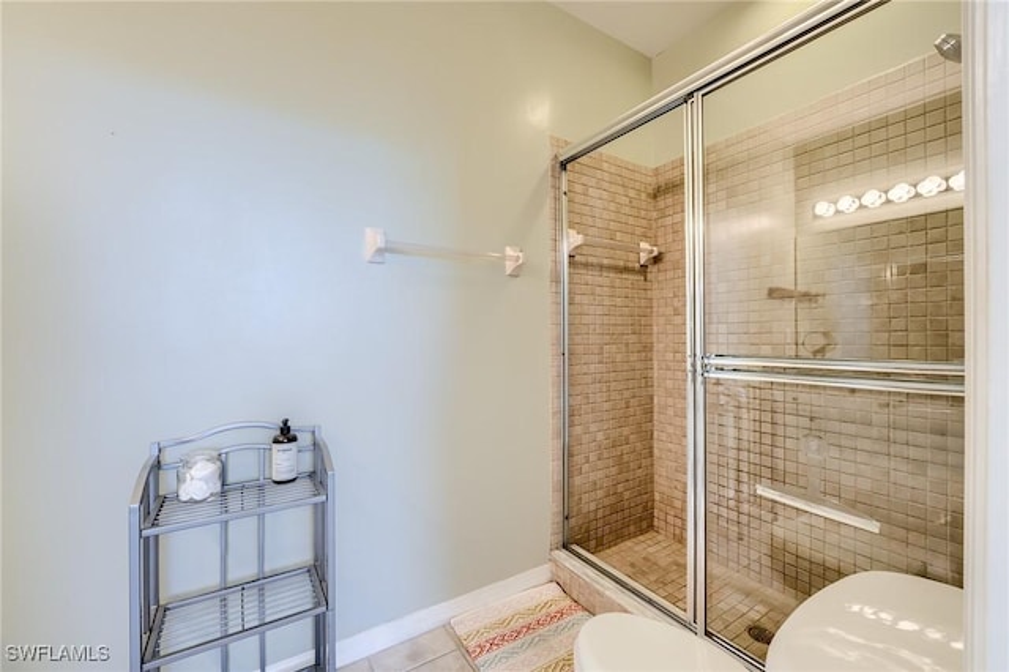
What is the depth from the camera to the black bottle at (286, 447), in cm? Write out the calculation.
Edge pixels: (284, 418), (284, 483)
Physical size parallel to the image plane ≈ 18.5 cm
Size in the image = 483 − 418 = 65 px
Focal length ≈ 430 px
Distance = focal length × physical size ÷ size in the image = 430 × 18.5 ÷ 65 = 122.4 cm
